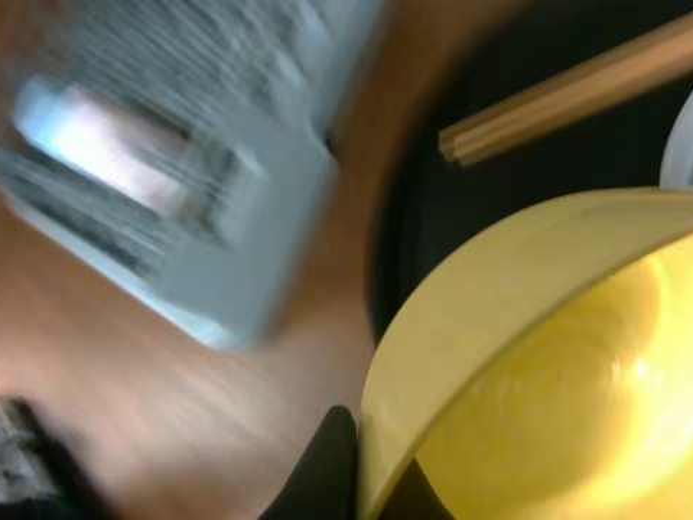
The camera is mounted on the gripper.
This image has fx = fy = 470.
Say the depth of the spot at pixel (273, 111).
12.8 in
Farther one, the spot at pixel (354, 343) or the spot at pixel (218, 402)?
The spot at pixel (218, 402)
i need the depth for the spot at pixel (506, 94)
11.8 in
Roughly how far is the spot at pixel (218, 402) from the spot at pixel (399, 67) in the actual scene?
11.8 in
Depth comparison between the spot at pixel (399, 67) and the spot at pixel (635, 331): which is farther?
The spot at pixel (399, 67)
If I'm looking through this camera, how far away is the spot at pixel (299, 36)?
13.0 in
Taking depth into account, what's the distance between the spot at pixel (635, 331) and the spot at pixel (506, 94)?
8.8 in
